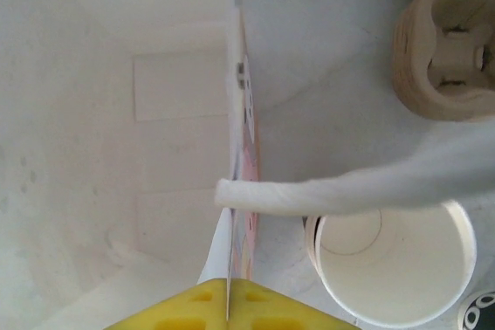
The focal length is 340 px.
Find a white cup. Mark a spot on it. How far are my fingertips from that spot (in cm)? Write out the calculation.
Where the fingertips would meet: pixel (229, 298), depth ≈ 9.3 cm
White cup: pixel (395, 267), depth ≈ 24.5 cm
Forward = object depth - fingertip depth = 24.5 - 9.3 = 15.2 cm
Right of the fingertips ≈ 12.1 cm
Down from the fingertips ≈ 3.6 cm
Total distance = √(forward² + right² + down²) = √(15.2² + 12.1² + 3.6²) = 19.8 cm
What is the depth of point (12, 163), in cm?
35.7
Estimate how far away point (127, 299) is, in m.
0.35
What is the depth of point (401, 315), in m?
0.20
